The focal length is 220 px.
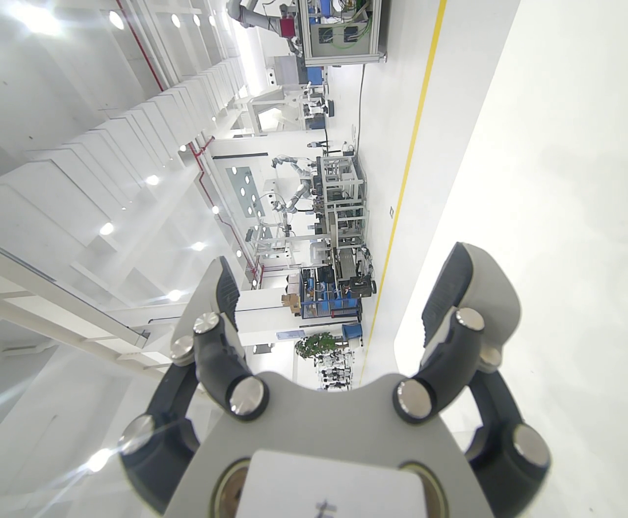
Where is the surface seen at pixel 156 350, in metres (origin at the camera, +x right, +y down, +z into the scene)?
(-3.983, 2.458, 4.939)

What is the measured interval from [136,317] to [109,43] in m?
5.315

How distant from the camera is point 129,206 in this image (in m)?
4.555

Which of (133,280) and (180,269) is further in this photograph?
(180,269)

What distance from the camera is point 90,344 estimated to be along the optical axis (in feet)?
13.767

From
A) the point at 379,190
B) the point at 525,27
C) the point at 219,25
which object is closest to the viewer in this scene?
the point at 525,27

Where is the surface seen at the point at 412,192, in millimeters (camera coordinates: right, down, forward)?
(820, -518, 2252)

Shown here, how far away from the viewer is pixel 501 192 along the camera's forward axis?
0.918 ft

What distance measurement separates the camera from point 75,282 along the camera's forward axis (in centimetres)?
371.0

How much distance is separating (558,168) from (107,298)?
612.2cm

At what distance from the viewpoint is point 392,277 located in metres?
3.108

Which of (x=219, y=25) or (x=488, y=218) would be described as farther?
(x=219, y=25)

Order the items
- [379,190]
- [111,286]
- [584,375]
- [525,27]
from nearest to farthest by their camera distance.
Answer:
[584,375] → [525,27] → [379,190] → [111,286]

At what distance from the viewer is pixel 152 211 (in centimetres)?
475.2

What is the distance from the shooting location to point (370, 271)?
14.424 ft

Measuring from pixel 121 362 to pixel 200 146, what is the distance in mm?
5342

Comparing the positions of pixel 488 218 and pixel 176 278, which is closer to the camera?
pixel 488 218

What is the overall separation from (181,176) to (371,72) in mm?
4956

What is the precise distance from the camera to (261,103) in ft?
19.885

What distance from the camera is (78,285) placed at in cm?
374.6

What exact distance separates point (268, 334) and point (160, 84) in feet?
20.972

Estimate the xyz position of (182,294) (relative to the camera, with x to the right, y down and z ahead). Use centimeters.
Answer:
(-392.1, 135.4, 568.3)

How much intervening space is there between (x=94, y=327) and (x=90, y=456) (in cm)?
219.1
